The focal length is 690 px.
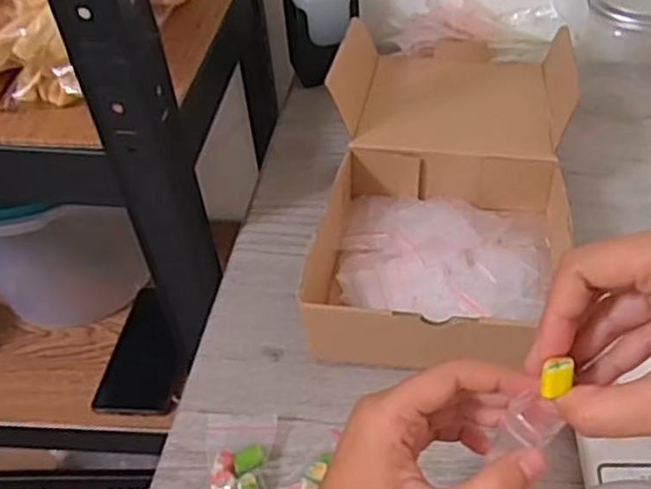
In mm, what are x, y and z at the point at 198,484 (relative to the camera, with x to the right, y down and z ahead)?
(-69, 135, 403)

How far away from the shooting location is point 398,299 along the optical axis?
1.510ft

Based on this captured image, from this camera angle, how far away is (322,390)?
0.436 m

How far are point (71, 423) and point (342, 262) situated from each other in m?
0.411

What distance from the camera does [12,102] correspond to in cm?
51.5

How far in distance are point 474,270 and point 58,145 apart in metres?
0.290

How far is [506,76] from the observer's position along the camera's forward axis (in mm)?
603

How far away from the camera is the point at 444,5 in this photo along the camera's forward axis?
65.4 cm

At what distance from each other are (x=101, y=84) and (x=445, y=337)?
0.831 ft

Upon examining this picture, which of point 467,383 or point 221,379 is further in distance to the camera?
point 221,379

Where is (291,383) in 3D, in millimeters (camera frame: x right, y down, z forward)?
(-20, 87, 441)

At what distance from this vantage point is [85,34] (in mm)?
415

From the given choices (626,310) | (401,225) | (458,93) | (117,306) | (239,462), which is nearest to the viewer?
(626,310)

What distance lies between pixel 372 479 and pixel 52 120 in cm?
35.3

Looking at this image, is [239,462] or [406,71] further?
[406,71]

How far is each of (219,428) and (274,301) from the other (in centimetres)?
10.6

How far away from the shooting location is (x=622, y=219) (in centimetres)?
53.0

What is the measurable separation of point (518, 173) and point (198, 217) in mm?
244

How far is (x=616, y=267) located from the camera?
8.65 inches

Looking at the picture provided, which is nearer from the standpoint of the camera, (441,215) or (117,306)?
(441,215)

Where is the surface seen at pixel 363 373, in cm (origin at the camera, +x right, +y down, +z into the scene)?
(2.5, 8.2, 44.2)

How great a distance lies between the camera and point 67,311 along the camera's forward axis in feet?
2.954

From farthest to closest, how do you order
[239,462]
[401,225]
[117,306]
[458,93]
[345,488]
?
[117,306] > [458,93] > [401,225] > [239,462] > [345,488]
